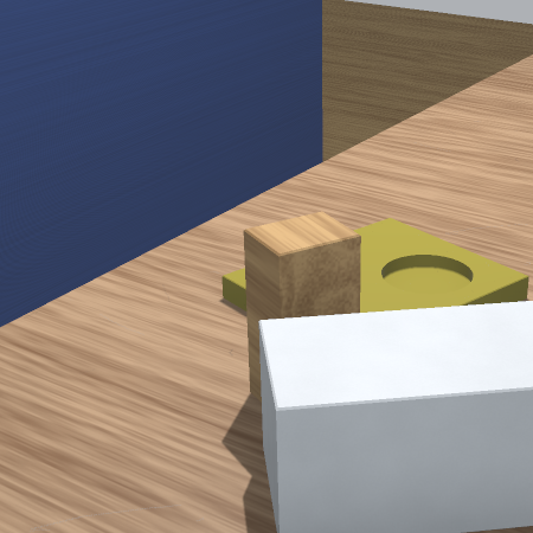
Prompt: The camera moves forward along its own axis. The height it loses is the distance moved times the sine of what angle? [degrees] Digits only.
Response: 25

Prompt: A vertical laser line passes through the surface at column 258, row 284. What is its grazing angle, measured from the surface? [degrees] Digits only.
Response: 0

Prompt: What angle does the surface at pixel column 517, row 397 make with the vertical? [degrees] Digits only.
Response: 1

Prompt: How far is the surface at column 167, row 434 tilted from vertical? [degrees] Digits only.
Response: 90

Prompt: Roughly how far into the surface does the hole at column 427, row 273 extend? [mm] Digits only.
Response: 7

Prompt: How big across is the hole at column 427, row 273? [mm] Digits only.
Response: 52

